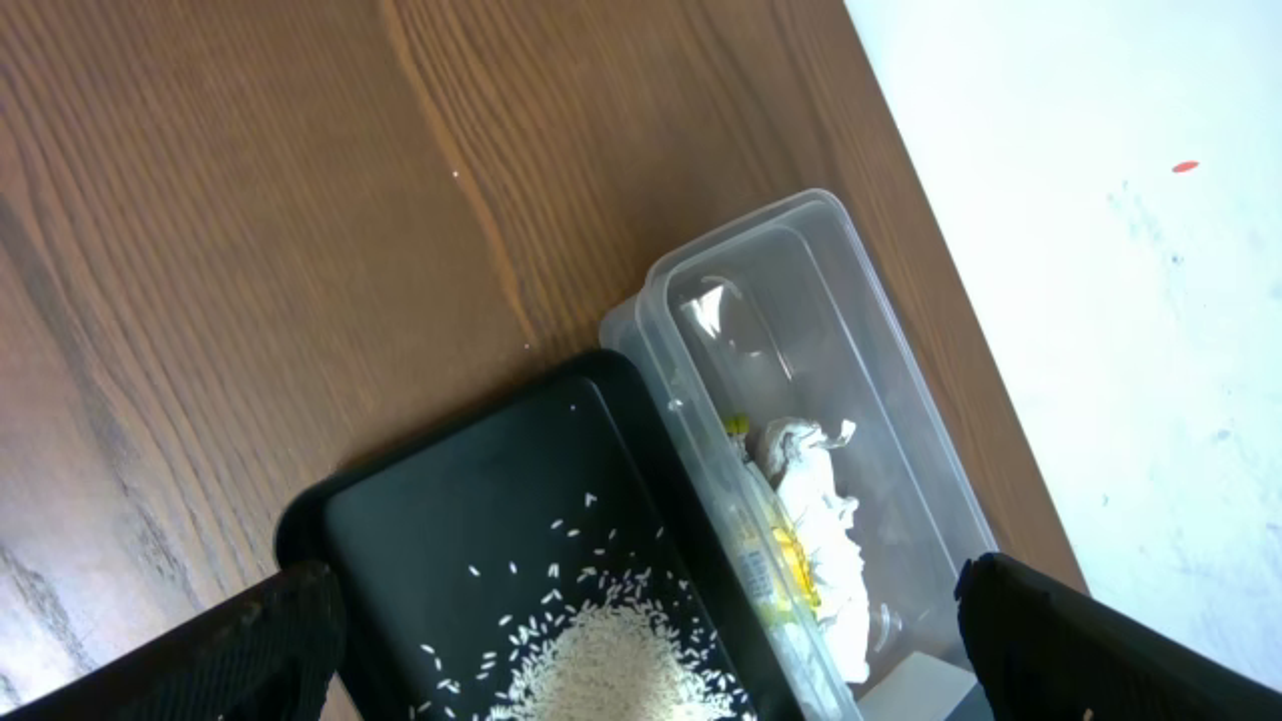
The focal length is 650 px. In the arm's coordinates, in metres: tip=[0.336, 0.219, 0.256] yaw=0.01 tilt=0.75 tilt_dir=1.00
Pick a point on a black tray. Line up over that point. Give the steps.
Black tray: pixel (451, 507)
Spot straight below the gripper: (405, 498)
Gap right in the picture ~ 0.023 m
Gap up in the picture ~ -0.005 m
Picture right, in the arm's axes = (cos(yaw), sin(yaw)) = (cos(0.01), sin(0.01)) = (1.000, 0.010)
Picture up, in the arm's axes = (-sin(yaw), cos(yaw)) = (-0.010, 1.000)
Move = gap right * picture right + gap up * picture up = 0.023 * (1.000, 0.010) + (-0.005) * (-0.010, 1.000) = (0.023, -0.005) m
Target = tip + move = (0.336, 0.219) + (0.023, -0.005) = (0.359, 0.214) m
Length of the move = sqrt(0.023**2 + (-0.005)**2) = 0.024 m
Lined up already (within 0.02 m)? 0.024 >= 0.02, so no
